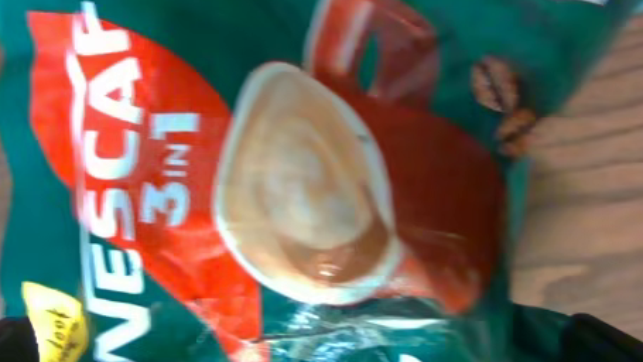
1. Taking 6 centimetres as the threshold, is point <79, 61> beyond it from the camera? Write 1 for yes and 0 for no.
1
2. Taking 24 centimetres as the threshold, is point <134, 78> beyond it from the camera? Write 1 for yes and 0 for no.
0
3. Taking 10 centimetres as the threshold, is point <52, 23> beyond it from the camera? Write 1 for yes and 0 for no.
1
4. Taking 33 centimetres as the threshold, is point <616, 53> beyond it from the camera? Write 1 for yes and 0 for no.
0
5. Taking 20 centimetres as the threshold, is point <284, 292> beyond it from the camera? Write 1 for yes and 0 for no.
0
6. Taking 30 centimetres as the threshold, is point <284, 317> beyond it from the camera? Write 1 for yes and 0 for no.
0
